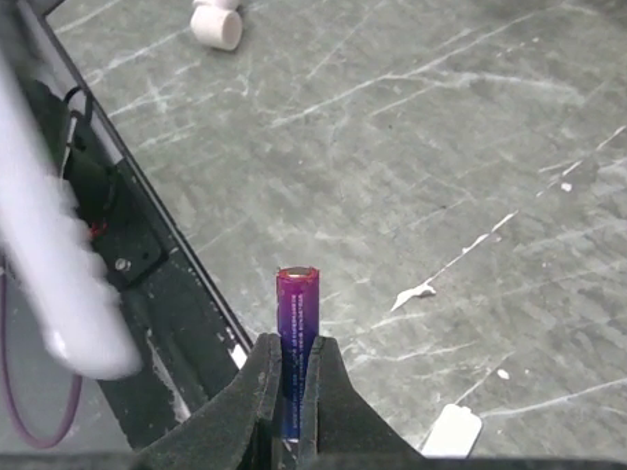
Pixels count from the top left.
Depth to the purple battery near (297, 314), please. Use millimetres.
137
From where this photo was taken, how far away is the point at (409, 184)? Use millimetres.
466
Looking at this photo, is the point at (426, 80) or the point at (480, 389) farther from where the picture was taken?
point at (426, 80)
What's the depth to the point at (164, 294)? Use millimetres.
499
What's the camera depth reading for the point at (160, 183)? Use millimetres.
544
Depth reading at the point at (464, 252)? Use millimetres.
435
